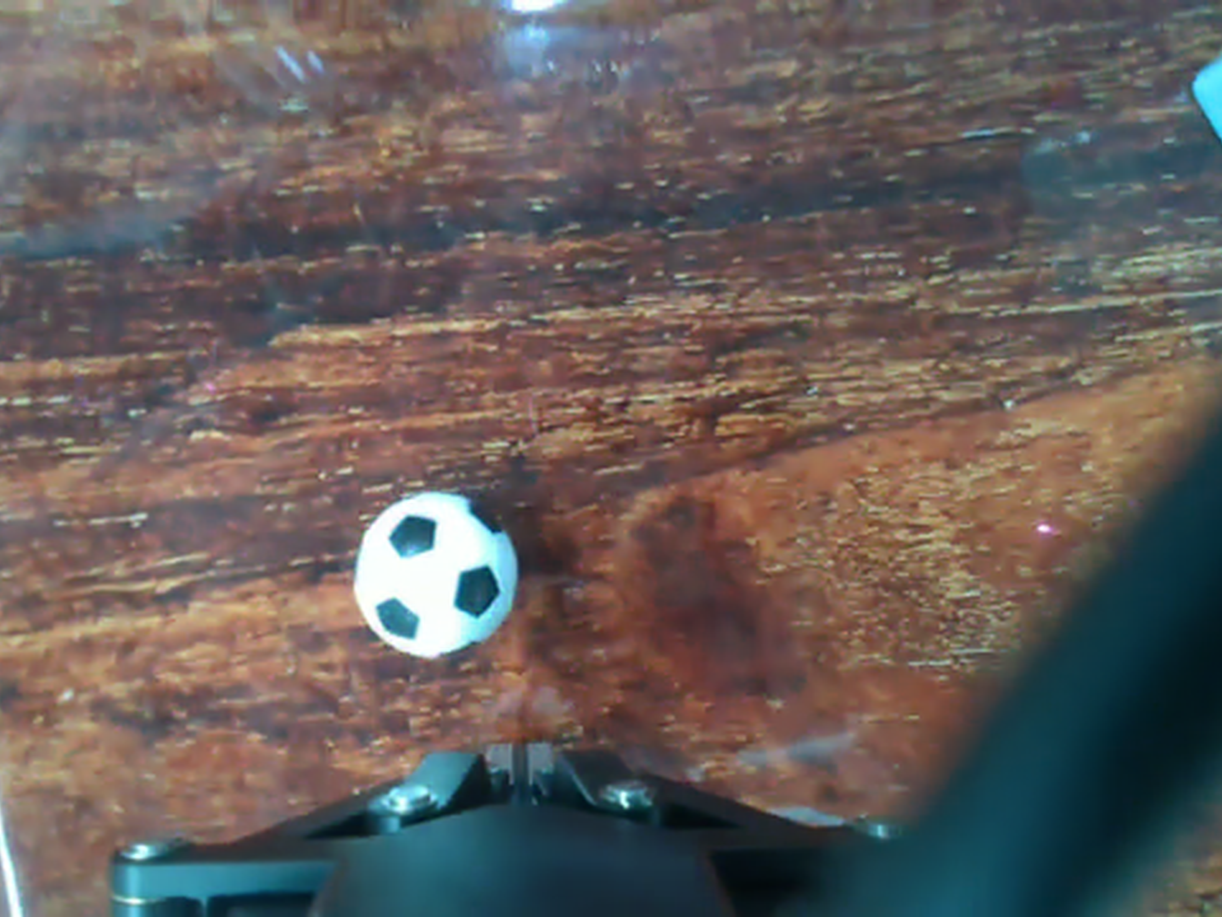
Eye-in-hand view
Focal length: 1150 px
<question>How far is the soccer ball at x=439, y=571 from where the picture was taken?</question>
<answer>About 23.6 cm.</answer>
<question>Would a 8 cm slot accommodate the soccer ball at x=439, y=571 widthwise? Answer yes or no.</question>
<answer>Yes.</answer>
